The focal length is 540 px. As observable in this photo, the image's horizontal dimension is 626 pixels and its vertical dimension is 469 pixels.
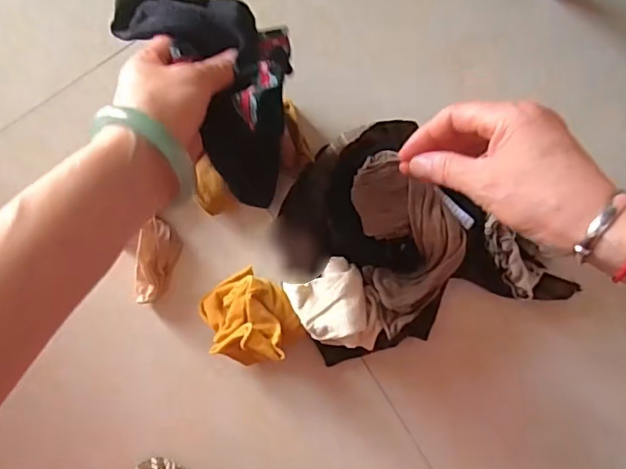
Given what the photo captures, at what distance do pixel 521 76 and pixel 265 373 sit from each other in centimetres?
33.8

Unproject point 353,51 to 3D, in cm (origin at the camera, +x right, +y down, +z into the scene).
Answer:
(3.4, -15.9, 47.7)

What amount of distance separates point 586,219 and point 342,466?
31.2cm

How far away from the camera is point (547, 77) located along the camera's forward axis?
0.482 meters

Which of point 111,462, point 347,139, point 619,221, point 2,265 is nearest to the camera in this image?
point 2,265

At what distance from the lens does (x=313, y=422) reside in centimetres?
47.8

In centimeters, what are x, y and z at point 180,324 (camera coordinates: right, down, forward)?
(-11.8, 8.0, 46.9)

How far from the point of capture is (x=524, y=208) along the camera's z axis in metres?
0.303

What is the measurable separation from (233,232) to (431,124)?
0.195 m

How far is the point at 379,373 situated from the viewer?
47.3cm

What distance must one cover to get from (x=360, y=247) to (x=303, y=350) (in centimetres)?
10.4

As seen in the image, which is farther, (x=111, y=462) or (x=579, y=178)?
(x=111, y=462)

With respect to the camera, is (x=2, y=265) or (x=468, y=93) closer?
(x=2, y=265)

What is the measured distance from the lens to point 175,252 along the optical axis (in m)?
0.459

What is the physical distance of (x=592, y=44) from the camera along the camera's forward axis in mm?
467

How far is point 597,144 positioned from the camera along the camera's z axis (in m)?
0.491

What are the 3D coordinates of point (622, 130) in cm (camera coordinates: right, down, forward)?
(25.9, -8.7, 48.2)

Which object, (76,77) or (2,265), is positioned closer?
(2,265)

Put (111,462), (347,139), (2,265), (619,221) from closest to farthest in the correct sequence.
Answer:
(2,265) → (619,221) → (347,139) → (111,462)

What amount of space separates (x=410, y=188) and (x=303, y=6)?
190mm

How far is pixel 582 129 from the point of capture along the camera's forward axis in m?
0.490

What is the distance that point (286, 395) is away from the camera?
18.51 inches

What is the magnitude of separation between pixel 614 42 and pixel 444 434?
35.6 cm
